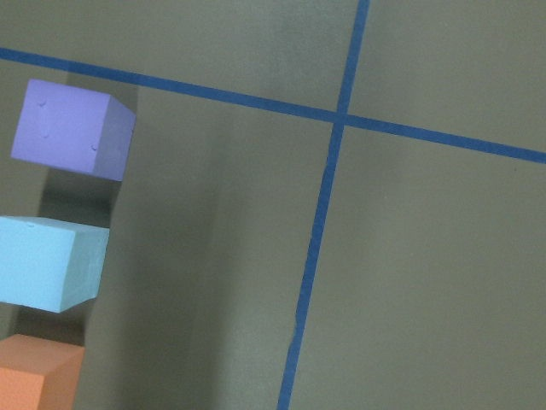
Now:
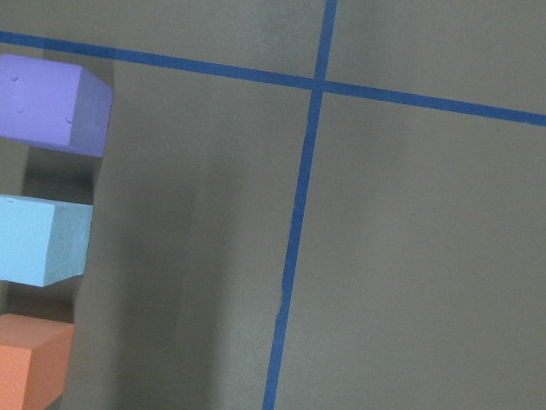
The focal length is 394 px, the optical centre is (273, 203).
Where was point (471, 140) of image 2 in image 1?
[489, 179]
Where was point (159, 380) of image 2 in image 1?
[168, 408]
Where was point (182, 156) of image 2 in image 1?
[202, 183]
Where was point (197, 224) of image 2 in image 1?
[213, 251]
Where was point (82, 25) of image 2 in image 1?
[108, 49]
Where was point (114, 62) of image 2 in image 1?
[139, 88]
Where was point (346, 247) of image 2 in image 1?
[361, 281]
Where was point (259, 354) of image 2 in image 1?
[270, 386]
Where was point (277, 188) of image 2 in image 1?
[295, 219]
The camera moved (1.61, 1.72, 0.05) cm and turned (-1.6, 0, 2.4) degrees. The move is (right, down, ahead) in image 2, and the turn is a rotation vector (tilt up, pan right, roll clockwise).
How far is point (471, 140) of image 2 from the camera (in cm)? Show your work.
In image 1: (489, 179)
Lens distortion: small
Without the rotation = (489, 179) rotated by (1.6, 0, -2.4) degrees = (488, 159)
Parallax in y = 159 − 140 = 19 px
Pixels from centre = 159 − 203 = -44 px
Depth = (focal length × move down − pixels from centre × move ahead) ÷ parallax = (394 × 1.72 − (-44) × 0.05) ÷ 19 = (677.68 − (-2.2)) ÷ 19 = 679.88 ÷ 19 = 35.8 cm
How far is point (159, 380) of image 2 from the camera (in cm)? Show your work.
In image 1: (168, 408)
Lens distortion: small
Without the rotation = (168, 408) rotated by (1.6, 0, -2.4) degrees = (178, 398)
Parallax in x = 178 − 159 = 19 px
Pixels from centre = 178 − 273 = -95 px
Depth = (focal length × move right − pixels from centre × move ahead) ÷ parallax = (394 × 1.61 − (-95) × 0.05) ÷ 19 = (634.34 − (-4.75)) ÷ 19 = 639.09 ÷ 19 = 33.6 cm
